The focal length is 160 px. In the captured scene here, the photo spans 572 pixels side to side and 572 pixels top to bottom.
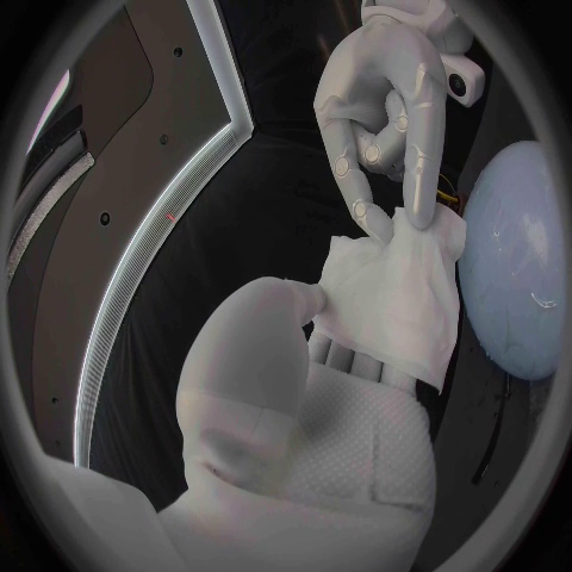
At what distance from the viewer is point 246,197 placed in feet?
3.18

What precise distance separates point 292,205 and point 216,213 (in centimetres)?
51.1

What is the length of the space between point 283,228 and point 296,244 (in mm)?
116

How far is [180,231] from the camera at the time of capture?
3.278 feet

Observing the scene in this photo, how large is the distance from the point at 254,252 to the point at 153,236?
0.83 meters

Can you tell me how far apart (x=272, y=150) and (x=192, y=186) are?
0.66 meters

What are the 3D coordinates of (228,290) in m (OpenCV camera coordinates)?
(-0.297, 0.014, 0.772)

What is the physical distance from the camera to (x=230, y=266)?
0.82 meters

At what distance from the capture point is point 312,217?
818 mm

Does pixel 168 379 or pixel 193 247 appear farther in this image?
pixel 193 247

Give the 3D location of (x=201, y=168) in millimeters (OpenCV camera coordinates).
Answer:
(-682, -747, 1053)

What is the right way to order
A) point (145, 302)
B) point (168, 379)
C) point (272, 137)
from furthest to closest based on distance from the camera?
point (272, 137) → point (145, 302) → point (168, 379)

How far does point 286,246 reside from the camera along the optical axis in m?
0.79

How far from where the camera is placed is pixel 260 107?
3.574 ft

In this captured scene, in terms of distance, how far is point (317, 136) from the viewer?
1.02 meters

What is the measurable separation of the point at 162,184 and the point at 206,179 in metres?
0.36

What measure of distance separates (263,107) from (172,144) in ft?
2.62

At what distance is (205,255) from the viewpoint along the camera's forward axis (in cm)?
87.8

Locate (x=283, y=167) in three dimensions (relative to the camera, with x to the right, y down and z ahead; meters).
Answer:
(-0.037, -0.655, 1.003)

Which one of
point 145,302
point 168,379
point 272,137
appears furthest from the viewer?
point 272,137

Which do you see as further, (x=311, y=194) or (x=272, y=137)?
(x=272, y=137)

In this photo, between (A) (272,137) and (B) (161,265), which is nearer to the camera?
(B) (161,265)

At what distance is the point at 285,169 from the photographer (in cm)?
98.9
